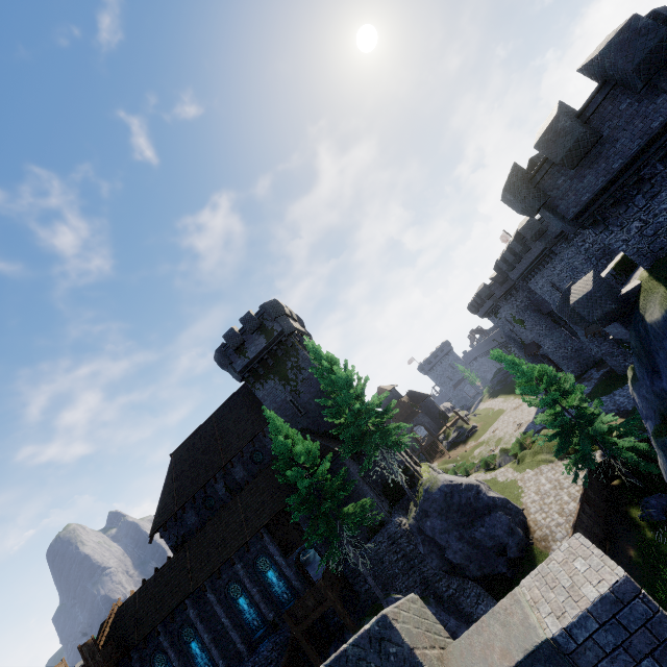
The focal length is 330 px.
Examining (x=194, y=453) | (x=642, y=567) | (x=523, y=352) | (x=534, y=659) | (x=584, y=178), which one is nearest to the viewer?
(x=534, y=659)

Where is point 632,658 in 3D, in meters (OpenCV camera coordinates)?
(2.79, 3.03, 3.12)

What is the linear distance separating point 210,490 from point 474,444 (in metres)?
41.2

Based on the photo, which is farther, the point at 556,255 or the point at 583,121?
the point at 556,255

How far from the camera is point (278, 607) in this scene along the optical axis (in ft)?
78.5

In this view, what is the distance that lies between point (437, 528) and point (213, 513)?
772 inches

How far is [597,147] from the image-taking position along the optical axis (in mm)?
12695

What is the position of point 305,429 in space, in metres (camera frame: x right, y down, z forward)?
(-2.38, 8.30, 28.72)

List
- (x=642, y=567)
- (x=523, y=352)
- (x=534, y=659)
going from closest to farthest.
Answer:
1. (x=534, y=659)
2. (x=642, y=567)
3. (x=523, y=352)

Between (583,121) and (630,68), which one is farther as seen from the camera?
(583,121)

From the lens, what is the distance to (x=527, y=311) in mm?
47781

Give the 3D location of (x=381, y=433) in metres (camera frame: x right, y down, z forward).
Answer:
(3.10, 6.36, 21.31)

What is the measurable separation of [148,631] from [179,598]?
3440 millimetres

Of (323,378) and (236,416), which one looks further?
(236,416)

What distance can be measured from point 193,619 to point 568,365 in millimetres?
49793

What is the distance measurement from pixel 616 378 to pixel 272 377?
116 feet

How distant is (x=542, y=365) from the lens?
21422 mm

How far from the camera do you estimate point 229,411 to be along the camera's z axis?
3288 centimetres

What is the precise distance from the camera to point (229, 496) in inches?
1142

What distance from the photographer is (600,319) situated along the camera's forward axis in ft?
51.2

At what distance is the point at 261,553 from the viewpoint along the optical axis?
2478 centimetres

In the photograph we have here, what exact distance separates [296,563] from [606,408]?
30815 millimetres

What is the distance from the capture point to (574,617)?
3266 millimetres
